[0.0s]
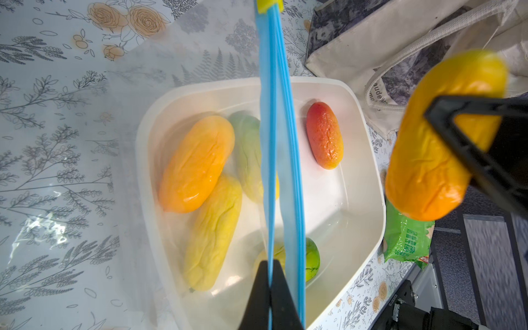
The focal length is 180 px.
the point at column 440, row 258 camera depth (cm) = 63.2
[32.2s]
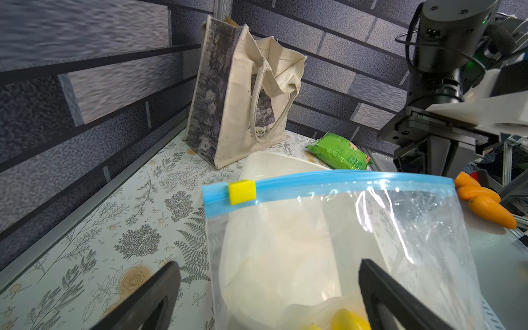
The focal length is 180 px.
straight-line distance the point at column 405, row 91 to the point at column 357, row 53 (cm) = 25.8
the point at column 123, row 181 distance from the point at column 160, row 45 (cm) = 31.9
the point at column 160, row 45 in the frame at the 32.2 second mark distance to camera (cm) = 45.8
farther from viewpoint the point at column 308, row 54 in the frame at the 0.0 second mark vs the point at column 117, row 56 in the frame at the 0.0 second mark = point at column 308, row 54 in the frame at the 0.0 second mark
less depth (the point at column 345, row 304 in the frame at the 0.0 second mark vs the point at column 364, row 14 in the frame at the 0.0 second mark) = point at column 364, row 14 in the frame at the 0.0 second mark
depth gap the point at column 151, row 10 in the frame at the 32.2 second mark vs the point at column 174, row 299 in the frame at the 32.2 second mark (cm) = 30.9
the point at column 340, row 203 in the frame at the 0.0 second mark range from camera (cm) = 39.9
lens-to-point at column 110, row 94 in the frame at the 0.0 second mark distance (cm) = 20.1
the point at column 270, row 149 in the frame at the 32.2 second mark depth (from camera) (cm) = 64.8
